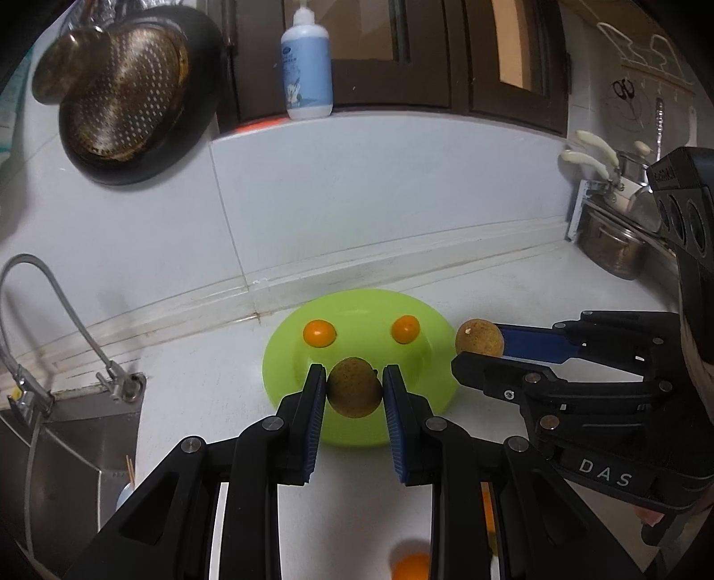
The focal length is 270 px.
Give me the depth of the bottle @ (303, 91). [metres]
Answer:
0.243 m
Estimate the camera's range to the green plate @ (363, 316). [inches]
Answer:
13.7 in
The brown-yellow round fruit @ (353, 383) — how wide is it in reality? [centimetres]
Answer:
2.3 cm
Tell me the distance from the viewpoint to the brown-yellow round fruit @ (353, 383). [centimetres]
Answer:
11.1 cm
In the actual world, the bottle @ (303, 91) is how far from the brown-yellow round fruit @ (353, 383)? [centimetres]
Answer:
31.1 cm
